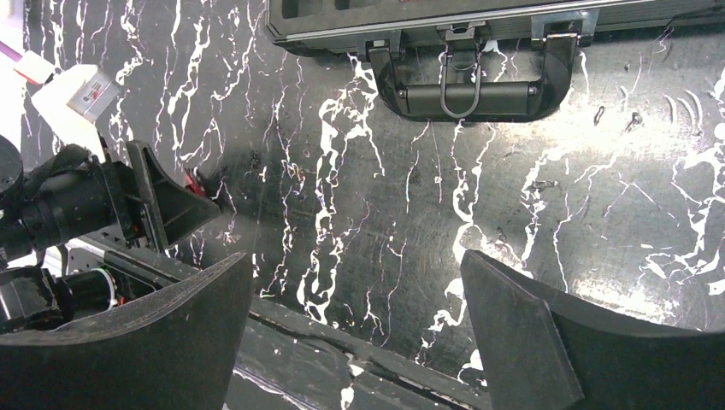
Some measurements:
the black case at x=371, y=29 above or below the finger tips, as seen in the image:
above
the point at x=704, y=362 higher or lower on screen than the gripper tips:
lower
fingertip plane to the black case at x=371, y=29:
7 inches
